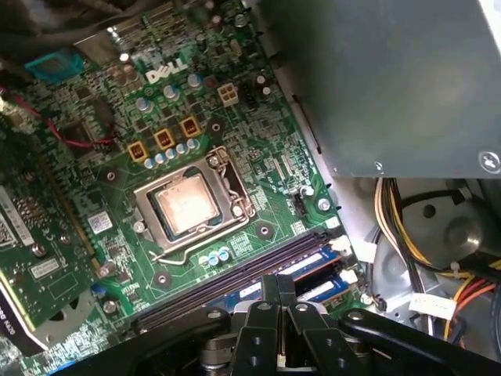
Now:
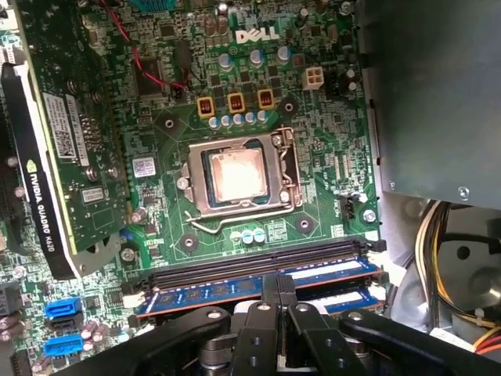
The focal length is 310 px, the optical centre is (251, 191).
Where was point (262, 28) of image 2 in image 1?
[169, 63]
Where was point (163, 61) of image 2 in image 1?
[89, 121]
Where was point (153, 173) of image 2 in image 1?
[110, 225]
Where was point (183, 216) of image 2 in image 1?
[149, 256]
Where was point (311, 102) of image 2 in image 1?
[235, 116]
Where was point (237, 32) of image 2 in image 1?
[147, 74]
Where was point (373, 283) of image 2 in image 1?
[344, 268]
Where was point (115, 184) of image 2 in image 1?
[72, 248]
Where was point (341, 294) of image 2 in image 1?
[314, 288]
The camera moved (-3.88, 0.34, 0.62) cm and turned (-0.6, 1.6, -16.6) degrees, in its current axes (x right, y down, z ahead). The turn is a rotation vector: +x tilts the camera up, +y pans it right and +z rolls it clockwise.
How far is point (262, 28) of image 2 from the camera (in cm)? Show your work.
Match in image 1: (169, 63)
Lens distortion: small
Corrected for the turn = (169, 63) rotated by (0.6, -1.6, 16.6) degrees = (200, 39)
Parallax in x = 200 - 262 = -62 px
Pixels from centre = 200 - 251 = -51 px
Depth = (focal length * move right - pixels from centre * move ahead) / parallax = (310 * (-3.88) - (-51) * 0.62) / (-62) = (-1202.8 - (-31.62)) / (-62) = -1171.18 / (-62) = 18.9 cm
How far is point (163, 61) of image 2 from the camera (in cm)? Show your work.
Match in image 1: (89, 121)
Lens distortion: small
Corrected for the turn = (89, 121) rotated by (0.6, -1.6, 16.6) degrees = (105, 71)
Parallax in x = 105 - 163 = -58 px
Pixels from centre = 105 - 251 = -146 px
Depth = (focal length * move right - pixels from centre * move ahead) / parallax = (310 * (-3.88) - (-146) * 0.62) / (-58) = (-1202.8 - (-90.52)) / (-58) = -1112.28 / (-58) = 19.2 cm
